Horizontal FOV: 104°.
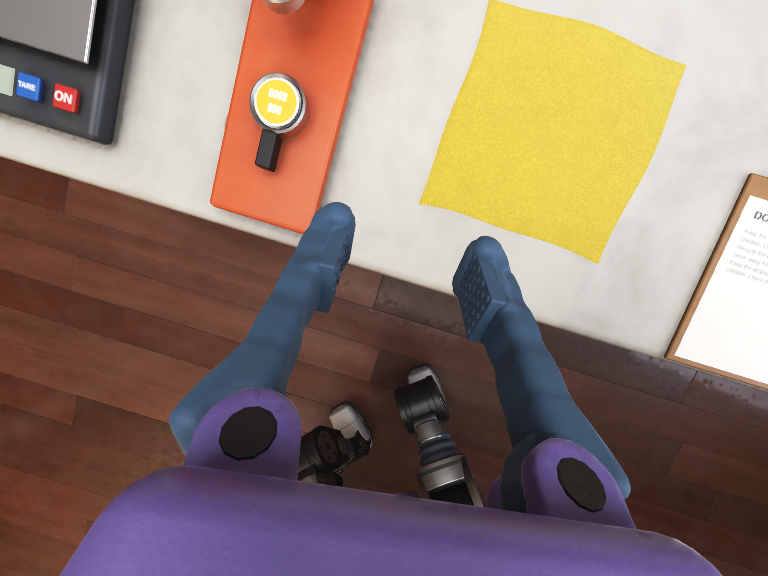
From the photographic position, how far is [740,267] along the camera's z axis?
33.9 cm

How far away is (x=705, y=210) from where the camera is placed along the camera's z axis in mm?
337

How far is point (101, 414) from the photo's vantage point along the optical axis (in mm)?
1234

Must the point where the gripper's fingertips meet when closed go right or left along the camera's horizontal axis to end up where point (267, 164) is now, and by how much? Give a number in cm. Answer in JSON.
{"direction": "left", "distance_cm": 13.0}

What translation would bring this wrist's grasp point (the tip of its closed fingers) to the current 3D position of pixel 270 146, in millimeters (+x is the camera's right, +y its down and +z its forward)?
(-126, -128, 174)

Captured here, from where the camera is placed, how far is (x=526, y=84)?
1.070 feet

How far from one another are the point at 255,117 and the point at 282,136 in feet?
0.10

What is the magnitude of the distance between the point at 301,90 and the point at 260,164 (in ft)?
0.28

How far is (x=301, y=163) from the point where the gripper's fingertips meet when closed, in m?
0.25

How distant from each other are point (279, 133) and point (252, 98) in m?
0.04

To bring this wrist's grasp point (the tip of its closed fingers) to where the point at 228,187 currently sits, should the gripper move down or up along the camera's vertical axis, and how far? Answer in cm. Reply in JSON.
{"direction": "up", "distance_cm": 9.5}

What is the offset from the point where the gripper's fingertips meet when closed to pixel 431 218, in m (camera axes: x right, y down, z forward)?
(0.045, -0.064, 0.216)

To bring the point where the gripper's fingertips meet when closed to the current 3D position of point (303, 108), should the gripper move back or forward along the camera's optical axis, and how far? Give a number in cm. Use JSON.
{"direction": "forward", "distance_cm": 17.0}

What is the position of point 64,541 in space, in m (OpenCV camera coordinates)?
(-1.405, 1.115, 1.331)

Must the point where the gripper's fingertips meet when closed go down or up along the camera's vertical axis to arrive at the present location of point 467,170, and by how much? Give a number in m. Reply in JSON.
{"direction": "up", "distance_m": 0.116}

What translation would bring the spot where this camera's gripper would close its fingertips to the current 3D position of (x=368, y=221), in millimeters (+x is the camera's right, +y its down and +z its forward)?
(-28, -61, 220)

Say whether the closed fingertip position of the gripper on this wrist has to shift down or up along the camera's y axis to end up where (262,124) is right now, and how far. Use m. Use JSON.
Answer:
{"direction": "up", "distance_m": 0.150}

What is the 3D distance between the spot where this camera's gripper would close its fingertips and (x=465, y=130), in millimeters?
267

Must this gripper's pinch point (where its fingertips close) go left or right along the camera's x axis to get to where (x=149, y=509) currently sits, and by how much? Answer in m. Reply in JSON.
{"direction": "left", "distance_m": 0.037}

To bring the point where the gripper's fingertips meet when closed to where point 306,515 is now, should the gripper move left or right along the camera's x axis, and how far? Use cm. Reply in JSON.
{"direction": "left", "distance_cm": 2.0}
